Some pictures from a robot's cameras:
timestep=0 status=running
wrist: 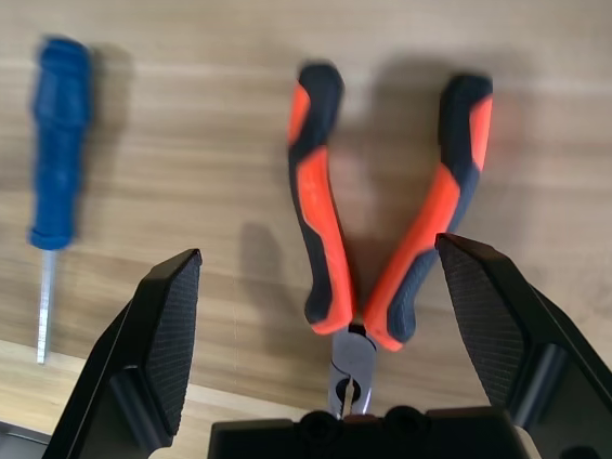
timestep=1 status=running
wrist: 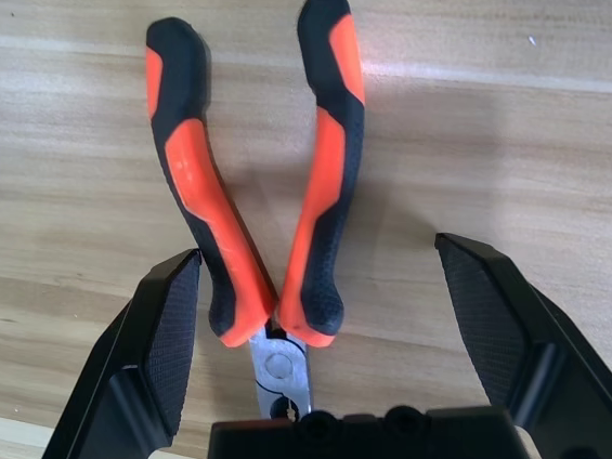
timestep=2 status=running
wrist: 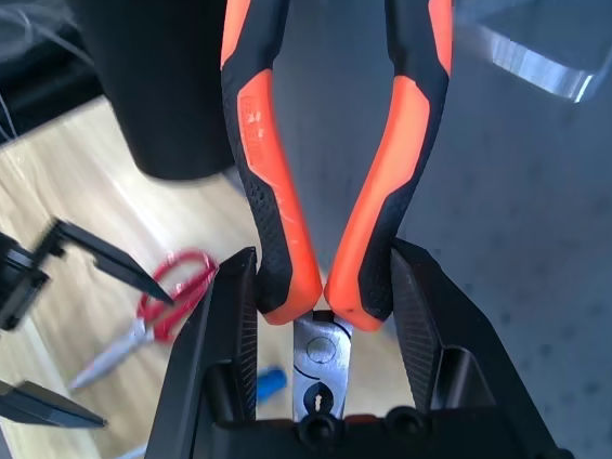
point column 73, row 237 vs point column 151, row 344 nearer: point column 73, row 237
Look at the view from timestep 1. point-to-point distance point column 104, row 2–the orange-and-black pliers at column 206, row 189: 6.3 cm
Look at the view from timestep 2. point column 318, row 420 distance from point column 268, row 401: 29.5 cm
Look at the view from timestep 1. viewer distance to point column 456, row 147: 11.9 cm
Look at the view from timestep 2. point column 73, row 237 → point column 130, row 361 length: 13.8 cm
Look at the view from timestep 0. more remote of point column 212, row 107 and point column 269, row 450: point column 212, row 107
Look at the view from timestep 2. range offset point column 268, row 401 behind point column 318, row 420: 27.2 cm
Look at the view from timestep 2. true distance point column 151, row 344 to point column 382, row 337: 20.0 cm
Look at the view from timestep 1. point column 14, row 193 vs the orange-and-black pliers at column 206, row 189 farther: point column 14, row 193
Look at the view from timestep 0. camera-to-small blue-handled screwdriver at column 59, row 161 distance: 18.2 cm
